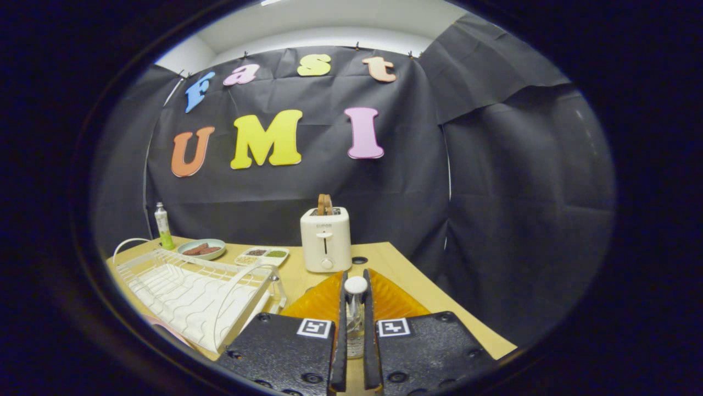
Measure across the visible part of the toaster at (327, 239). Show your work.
Real size ≈ 11.6 cm
Opposite edges: (301, 241), (350, 238)
Size in the image = sqrt((350 - 301)^2 + (241 - 238)^2) = 49 px
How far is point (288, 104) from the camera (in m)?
0.68
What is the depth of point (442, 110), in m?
0.72
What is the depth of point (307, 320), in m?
0.07
